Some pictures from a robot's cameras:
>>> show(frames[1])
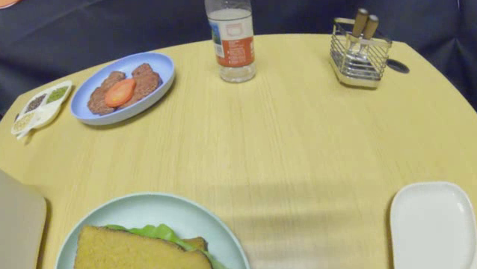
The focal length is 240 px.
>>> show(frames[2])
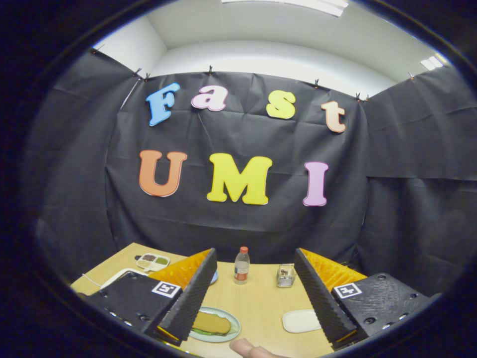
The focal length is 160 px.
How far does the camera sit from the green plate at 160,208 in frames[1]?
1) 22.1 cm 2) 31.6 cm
1)

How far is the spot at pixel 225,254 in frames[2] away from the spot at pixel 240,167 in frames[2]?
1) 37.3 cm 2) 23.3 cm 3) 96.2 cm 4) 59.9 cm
4)

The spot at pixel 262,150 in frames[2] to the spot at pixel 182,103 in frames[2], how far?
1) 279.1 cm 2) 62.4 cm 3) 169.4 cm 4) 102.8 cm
2)

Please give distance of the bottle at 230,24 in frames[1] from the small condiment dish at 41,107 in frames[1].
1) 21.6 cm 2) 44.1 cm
2)

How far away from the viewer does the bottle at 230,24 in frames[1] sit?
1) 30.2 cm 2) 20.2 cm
1)

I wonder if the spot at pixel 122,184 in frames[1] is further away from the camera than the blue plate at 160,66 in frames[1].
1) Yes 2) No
2)

